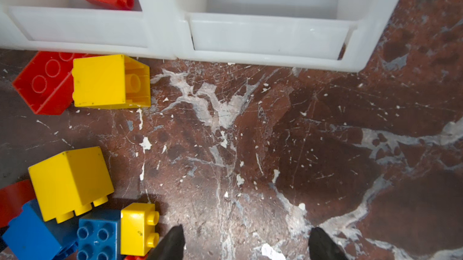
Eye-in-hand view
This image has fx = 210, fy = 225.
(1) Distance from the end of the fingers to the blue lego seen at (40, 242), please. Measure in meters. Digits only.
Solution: 0.158
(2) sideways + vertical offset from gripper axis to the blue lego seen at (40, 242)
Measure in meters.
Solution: 0.146 to the left / 0.052 down
